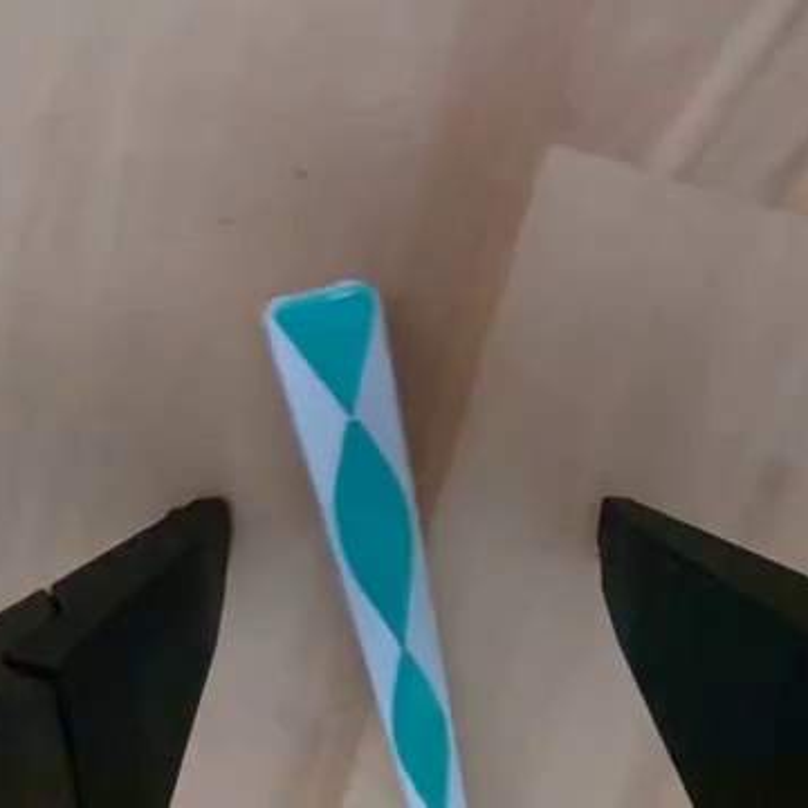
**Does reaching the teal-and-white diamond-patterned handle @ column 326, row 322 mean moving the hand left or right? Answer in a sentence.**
For alignment with the teal-and-white diamond-patterned handle @ column 326, row 322, the direction of travel is left.

